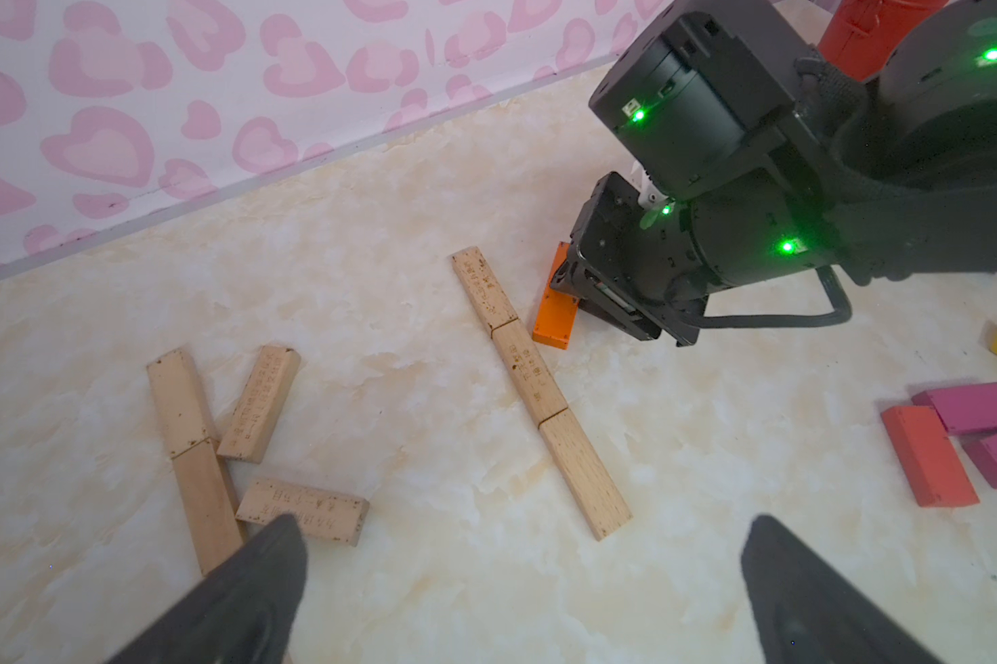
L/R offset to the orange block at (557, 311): right: 27 mm
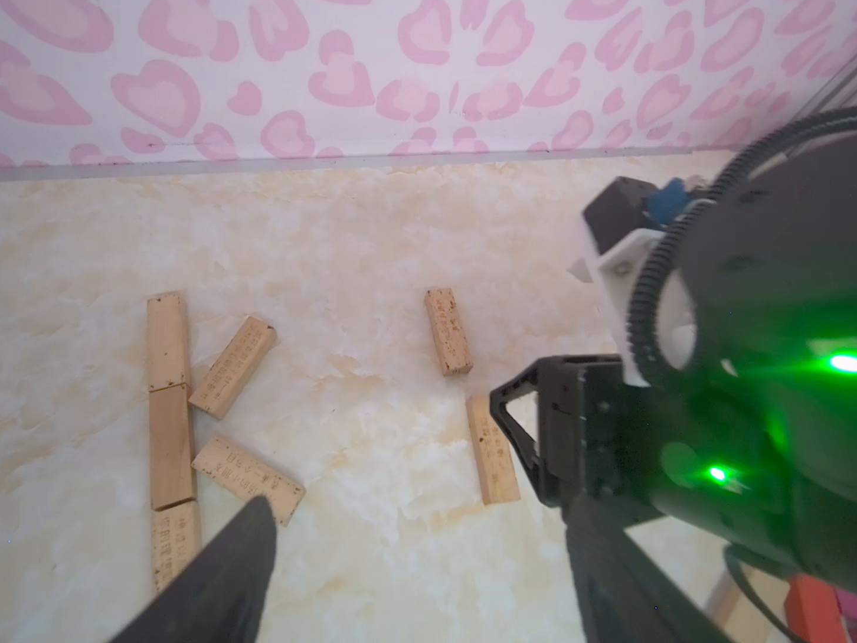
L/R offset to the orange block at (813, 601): right: 283 mm
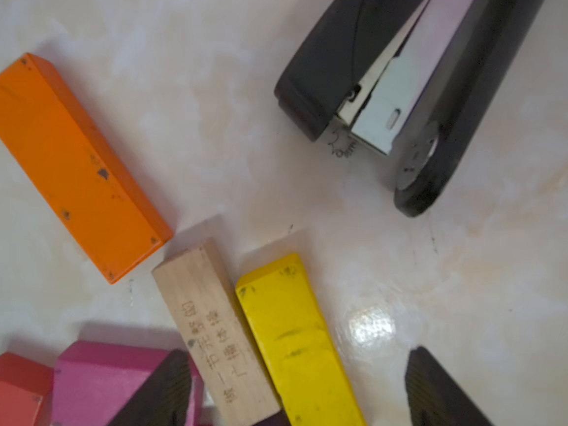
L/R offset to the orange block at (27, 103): left: 105 mm
